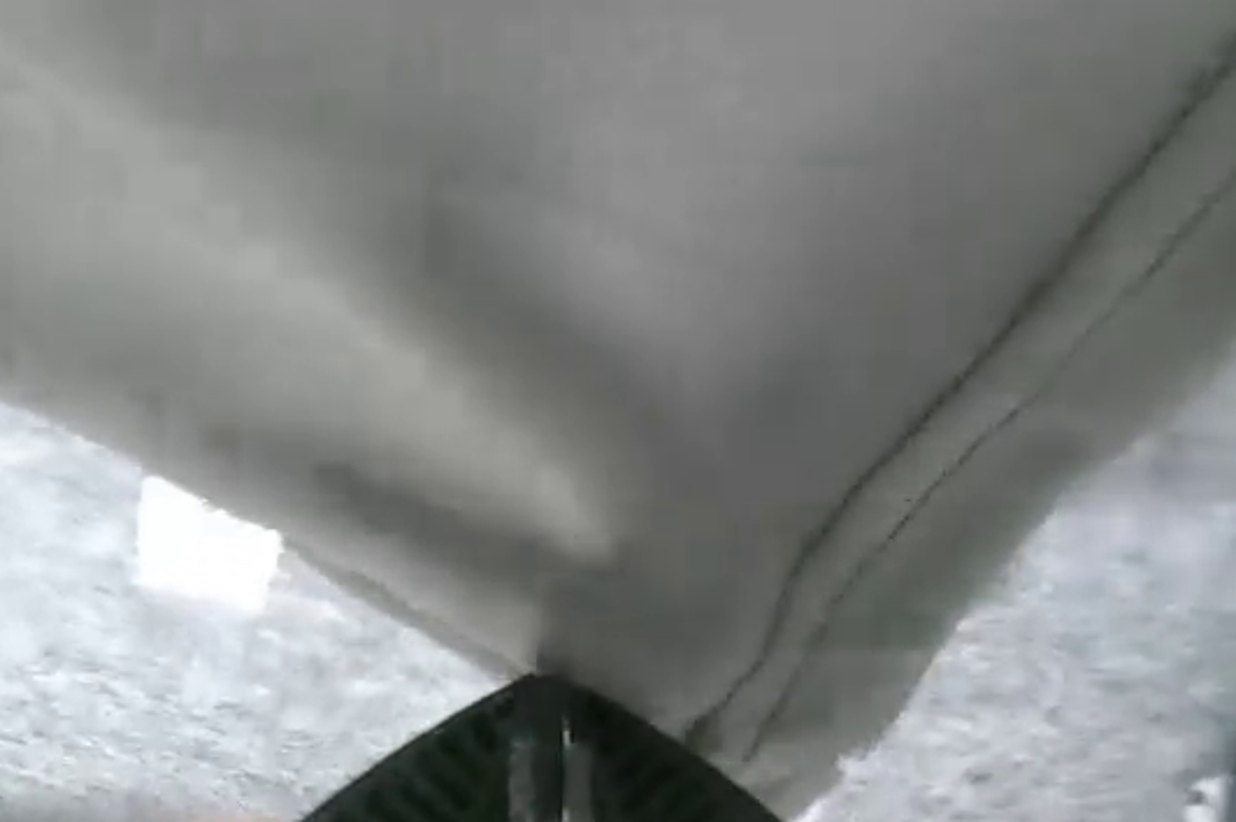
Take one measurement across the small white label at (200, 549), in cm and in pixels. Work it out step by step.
True size ≈ 2.1 cm
Edge pixels: (139, 529), (275, 574)
Size in the image = √((275 − 139)² + (574 − 529)²) = 143 px
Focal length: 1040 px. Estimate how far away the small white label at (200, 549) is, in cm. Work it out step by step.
Distance = focal length × true size / size in the image = 1040 × 2.1 / 143 = 15.3 cm
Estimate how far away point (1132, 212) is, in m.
0.095
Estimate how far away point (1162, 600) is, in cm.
13.3
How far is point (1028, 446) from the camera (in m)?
0.115
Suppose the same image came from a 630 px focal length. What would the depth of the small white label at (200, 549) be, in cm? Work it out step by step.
Distance = focal length × true size / size in the image = 630 × 2.1 / 143 = 9.3 cm
